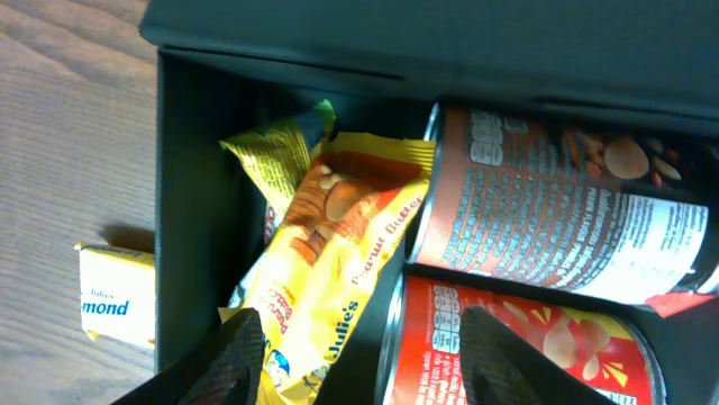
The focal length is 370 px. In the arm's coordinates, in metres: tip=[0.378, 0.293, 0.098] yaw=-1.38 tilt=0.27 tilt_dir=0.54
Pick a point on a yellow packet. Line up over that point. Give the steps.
Yellow packet: at (361, 195)
Going straight down, the gripper lands at: (367, 273)
Gap right in the picture ≈ -0.003 m
Gap up in the picture ≈ 0.029 m
Picture right, in the arm's axes = (cos(yaw), sin(yaw)) = (cos(-1.38), sin(-1.38)) = (0.190, -0.982)
Picture up, in the arm's axes = (-sin(yaw), cos(yaw)) = (0.982, 0.190)
Move = gap right × picture right + gap up × picture up = -0.003 × (0.190, -0.982) + 0.029 × (0.982, 0.190) = (0.028, 0.008) m
Goal = tip + move = (0.378, 0.293) + (0.028, 0.008) = (0.406, 0.301) m
Distance to move = √(0.028² + 0.008²) = 0.029 m
Lined up before moving (within 0.02 m)? 0.029 ≥ 0.02, so no
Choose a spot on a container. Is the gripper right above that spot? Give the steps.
Container: at (592, 344)
Going straight down, the gripper lands at: (367, 273)
Gap right in the picture ≈ 0.089 m
Gap up in the picture ≈ -0.030 m
Picture right, in the arm's axes = (cos(yaw), sin(yaw)) = (cos(-1.38), sin(-1.38)) = (0.190, -0.982)
Picture up, in the arm's axes = (-sin(yaw), cos(yaw)) = (0.982, 0.190)
Move = gap right × picture right + gap up × picture up = 0.089 × (0.190, -0.982) + (-0.030) × (0.982, 0.190) = (-0.013, -0.093) m
Goal = tip + move = (0.378, 0.293) + (-0.013, -0.093) = (0.365, 0.200) m
Distance to move = √((-0.013)² + (-0.093)²) = 0.094 m
Lined up (within 0.02 m)? 0.094 ≥ 0.02, so no
